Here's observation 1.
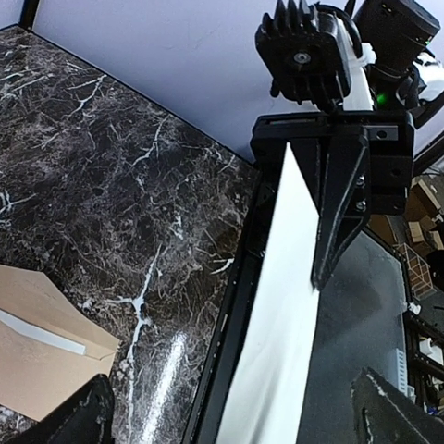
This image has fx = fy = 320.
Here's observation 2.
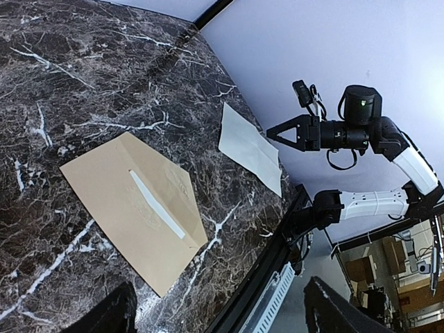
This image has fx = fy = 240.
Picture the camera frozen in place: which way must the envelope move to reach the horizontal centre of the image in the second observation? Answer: right
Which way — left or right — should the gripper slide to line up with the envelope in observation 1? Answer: left
